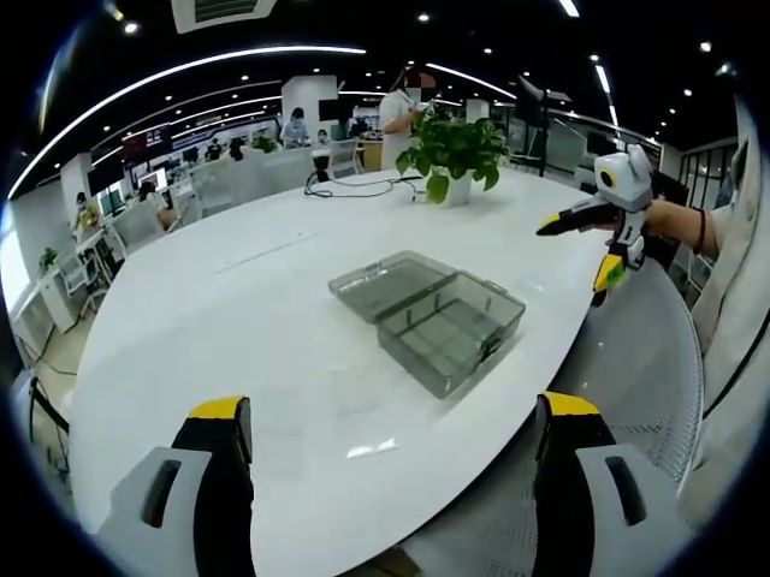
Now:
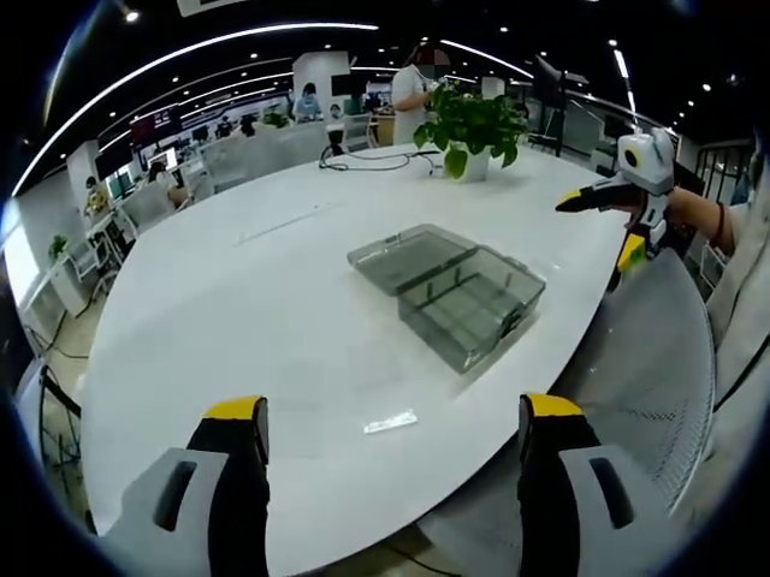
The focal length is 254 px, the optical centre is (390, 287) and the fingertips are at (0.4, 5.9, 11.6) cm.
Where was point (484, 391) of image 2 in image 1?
[464, 415]
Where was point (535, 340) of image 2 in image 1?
[517, 361]
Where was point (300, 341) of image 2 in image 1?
[282, 368]
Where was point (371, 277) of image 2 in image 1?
[351, 305]
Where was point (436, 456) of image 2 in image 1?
[417, 479]
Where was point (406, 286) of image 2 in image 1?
[385, 314]
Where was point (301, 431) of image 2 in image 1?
[284, 454]
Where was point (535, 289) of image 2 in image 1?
[515, 311]
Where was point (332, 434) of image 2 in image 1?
[315, 458]
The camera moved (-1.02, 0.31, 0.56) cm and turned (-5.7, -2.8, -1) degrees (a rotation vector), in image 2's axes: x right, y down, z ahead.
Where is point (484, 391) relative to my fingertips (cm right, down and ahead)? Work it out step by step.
Same point in image 1: (464, 415)
Lens distortion: too large to triangulate
Depth by eye ≈ 23.2 cm
Right of the camera ≈ 9.6 cm
Down from the camera ≈ 10.6 cm
From the fingertips = (right, down, depth) - fingertips = (9.6, 10.6, 23.2) - (0.4, 5.9, 11.6) = (9.2, 4.7, 11.6) cm
Between the fingers? no
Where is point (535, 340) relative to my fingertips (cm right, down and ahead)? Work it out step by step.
Same point in image 1: (517, 361)
Lens distortion: too large to triangulate
Depth by eye ≈ 27.4 cm
Right of the camera ≈ 18.1 cm
Down from the camera ≈ 6.6 cm
From the fingertips = (right, down, depth) - fingertips = (18.1, 6.6, 27.4) - (0.4, 5.9, 11.6) = (17.7, 0.7, 15.8) cm
Between the fingers? no
